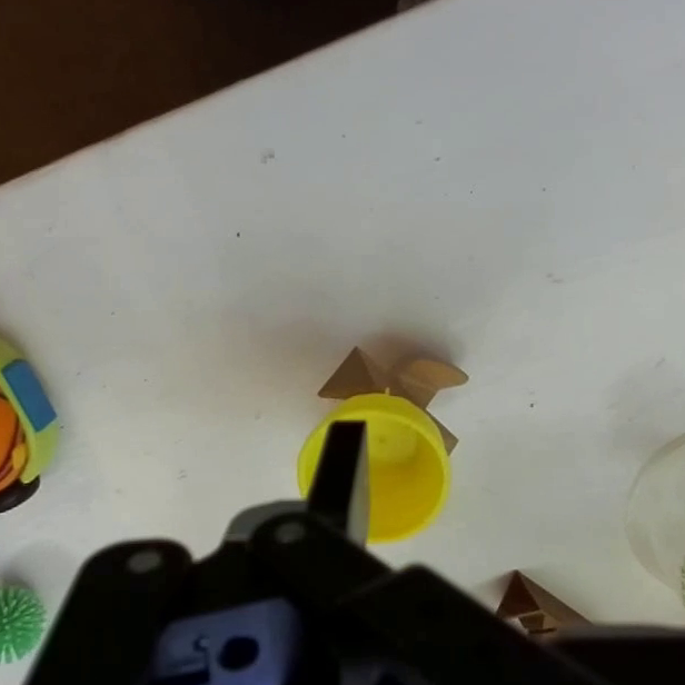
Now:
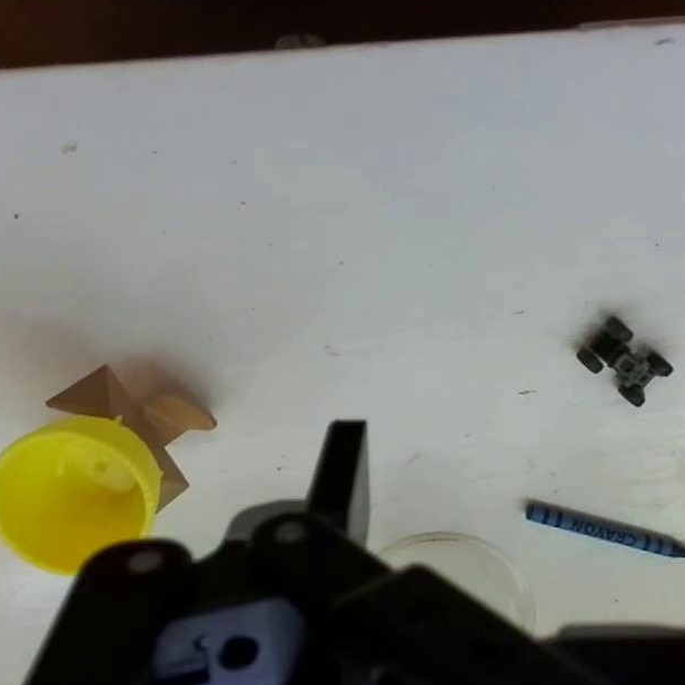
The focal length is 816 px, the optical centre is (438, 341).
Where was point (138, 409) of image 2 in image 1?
[395, 380]
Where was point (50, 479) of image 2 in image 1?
hidden
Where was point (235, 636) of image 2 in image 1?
on the gripper
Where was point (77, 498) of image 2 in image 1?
[369, 473]
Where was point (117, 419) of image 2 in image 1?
[386, 392]
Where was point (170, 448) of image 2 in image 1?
[431, 410]
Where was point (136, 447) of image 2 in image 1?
[414, 413]
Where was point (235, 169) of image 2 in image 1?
[422, 129]
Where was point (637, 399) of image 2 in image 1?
out of view
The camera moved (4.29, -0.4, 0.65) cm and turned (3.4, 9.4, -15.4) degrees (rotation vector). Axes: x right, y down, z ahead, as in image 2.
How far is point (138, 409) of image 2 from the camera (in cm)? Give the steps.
Same point in image 1: (395, 380)
Lens distortion: small
Without the rotation = (395, 380) rotated by (-3.4, -9.4, 15.4) degrees = (244, 398)
Parallax in x = 244 - 138 = 106 px
Pixels from centre = 244 - 438 = -194 px
Depth = (focal length × move right - pixels from centre × move ahead) / parallax = (816 × 4.29 - (-194) × 0.65) / 106 = (3500.64 - (-126.1)) / 106 = 3626.74 / 106 = 34.2 cm
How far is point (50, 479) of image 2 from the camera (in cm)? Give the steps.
Same point in image 1: hidden, so can't triangulate
Depth by eye ≈ 31.4 cm
